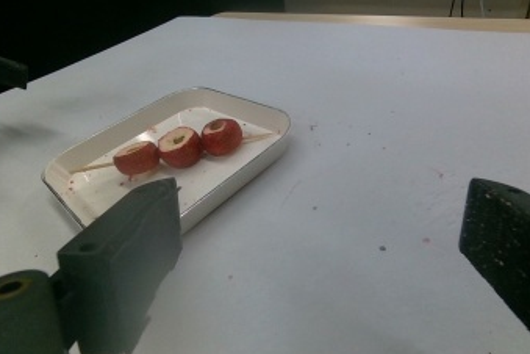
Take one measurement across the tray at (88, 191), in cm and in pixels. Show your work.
Real size ≈ 16.0 cm
Edges: (76, 218), (274, 109)
Size in the image = √((274 − 76)² + (218 − 109)²) = 226 px
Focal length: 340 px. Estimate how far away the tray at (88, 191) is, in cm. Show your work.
Depth = focal length × real size / size in the image = 340 × 16.0 / 226 = 24.1 cm
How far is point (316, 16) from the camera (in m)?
0.568
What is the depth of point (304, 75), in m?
0.345
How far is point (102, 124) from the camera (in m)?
0.341
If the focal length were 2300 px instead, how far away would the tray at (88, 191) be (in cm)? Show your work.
Depth = focal length × real size / size in the image = 2300 × 16.0 / 226 = 162.8 cm
